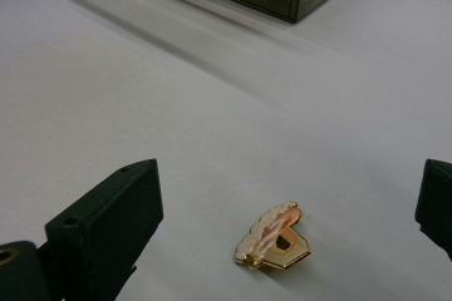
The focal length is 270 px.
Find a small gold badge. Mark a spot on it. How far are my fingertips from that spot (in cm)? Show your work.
Where the fingertips would meet: pixel (284, 166), depth ≈ 11.2 cm
Small gold badge: pixel (274, 247), depth ≈ 11.7 cm
Forward = object depth - fingertip depth = 11.7 - 11.2 = 0.5 cm
Right of the fingertips ≈ -0.4 cm
Down from the fingertips ≈ 3.5 cm
Straight-line distance = √(forward² + right² + down²) = √(0.5² + (-0.4)² + 3.5²) = 3.6 cm
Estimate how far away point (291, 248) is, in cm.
11.4
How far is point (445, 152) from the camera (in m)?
0.17
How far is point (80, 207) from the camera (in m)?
0.06
